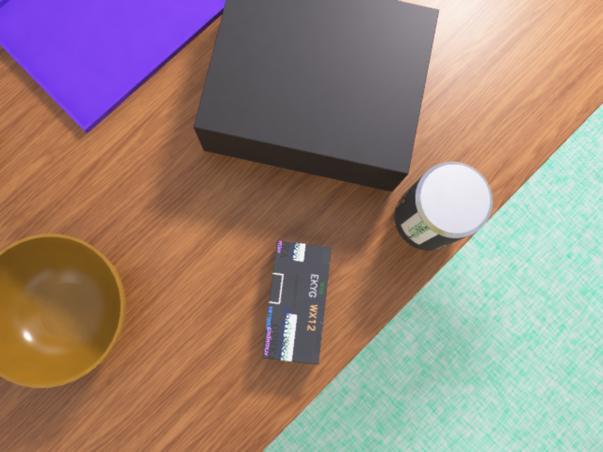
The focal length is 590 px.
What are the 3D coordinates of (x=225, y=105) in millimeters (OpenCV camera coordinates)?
(-76, -120, 589)

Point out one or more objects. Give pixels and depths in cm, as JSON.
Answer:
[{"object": "box", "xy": [318, 87], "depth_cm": 59.6}, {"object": "can", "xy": [444, 206], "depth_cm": 55.5}, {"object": "bowl", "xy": [57, 310], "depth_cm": 62.9}]

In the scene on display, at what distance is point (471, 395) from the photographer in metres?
1.490

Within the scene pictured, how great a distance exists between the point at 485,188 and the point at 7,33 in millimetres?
556

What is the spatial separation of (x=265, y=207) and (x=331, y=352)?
0.174 meters

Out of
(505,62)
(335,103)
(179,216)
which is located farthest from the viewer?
(505,62)

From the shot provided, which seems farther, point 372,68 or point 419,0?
point 419,0

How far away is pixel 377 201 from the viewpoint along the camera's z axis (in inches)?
26.21

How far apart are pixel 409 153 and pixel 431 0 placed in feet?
0.772

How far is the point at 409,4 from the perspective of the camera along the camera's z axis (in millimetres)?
614

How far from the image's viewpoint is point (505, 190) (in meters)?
0.674

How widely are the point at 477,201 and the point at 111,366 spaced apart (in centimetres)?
41.1

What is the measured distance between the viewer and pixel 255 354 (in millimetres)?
634

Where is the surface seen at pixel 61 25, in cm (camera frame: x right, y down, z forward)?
(-27.6, -23.0, 68.0)

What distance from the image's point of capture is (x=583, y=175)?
1592 millimetres

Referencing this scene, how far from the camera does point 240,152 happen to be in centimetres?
63.8

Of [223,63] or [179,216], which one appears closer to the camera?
[223,63]

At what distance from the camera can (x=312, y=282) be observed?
0.613 metres
